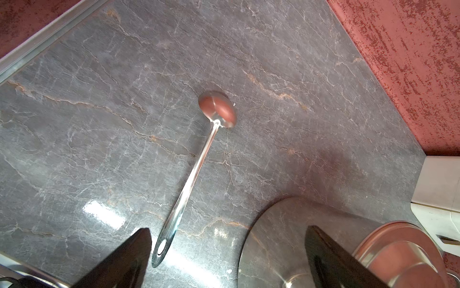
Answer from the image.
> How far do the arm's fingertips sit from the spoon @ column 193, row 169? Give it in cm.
Roughly 18.2 cm.
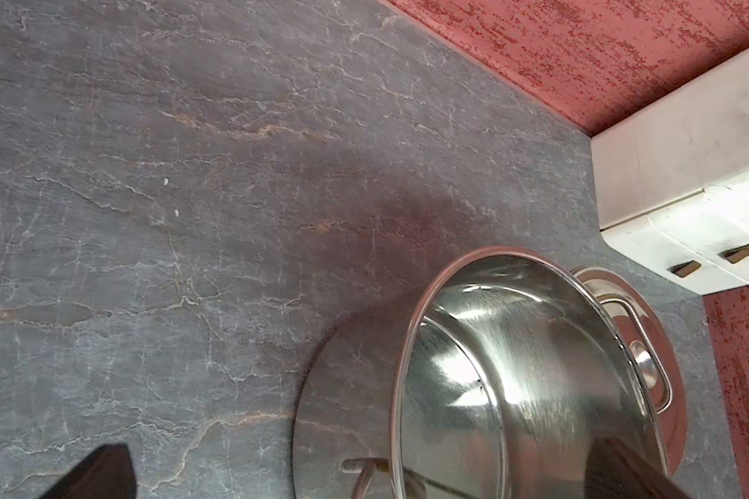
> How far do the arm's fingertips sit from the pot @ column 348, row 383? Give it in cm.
Roughly 26.0 cm.
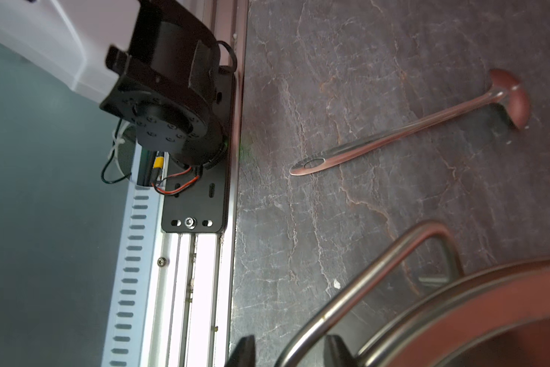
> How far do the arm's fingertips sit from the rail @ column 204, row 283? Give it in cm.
Roughly 20.0 cm.
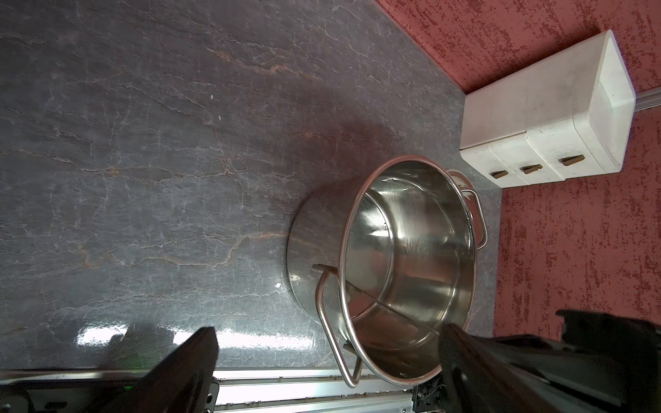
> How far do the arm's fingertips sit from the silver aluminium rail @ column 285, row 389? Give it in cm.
Roughly 35.1 cm.
